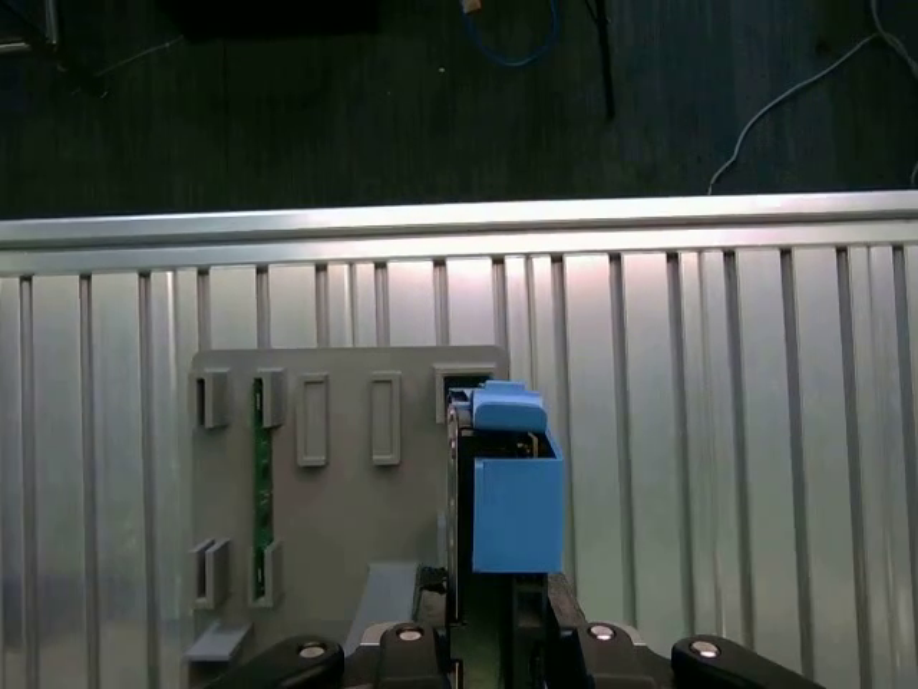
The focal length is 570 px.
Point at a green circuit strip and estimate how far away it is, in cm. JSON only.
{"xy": [263, 516], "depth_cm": 35.6}
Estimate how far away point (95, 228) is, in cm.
37.3
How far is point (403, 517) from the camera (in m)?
0.369
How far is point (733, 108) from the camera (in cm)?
126.1
